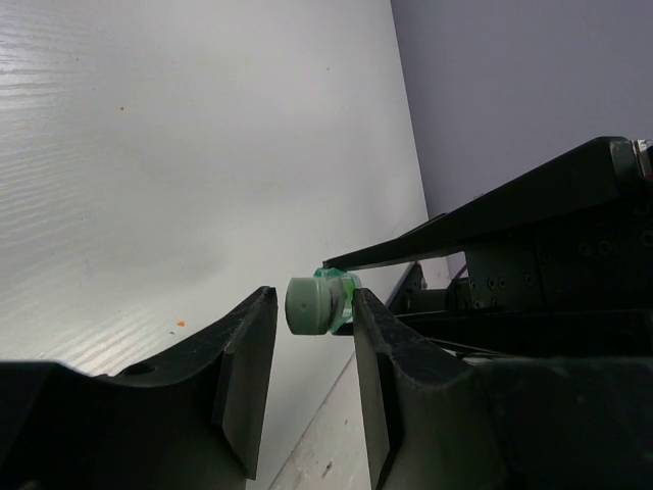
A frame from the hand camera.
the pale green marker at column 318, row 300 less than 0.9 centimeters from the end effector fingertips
no

